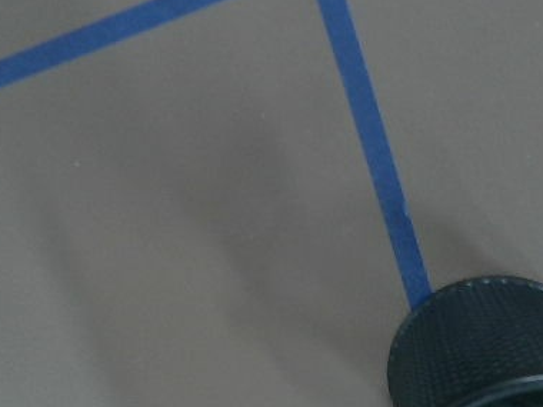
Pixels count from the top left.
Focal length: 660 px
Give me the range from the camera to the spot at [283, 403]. ~28.1 centimeters
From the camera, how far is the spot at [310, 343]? ~27.4 centimeters
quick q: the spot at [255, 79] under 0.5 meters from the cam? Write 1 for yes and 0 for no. 1
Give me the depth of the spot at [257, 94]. ~25.9 centimeters
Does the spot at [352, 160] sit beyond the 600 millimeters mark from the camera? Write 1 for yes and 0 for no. 0
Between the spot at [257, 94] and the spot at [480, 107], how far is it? ~8.3 centimeters
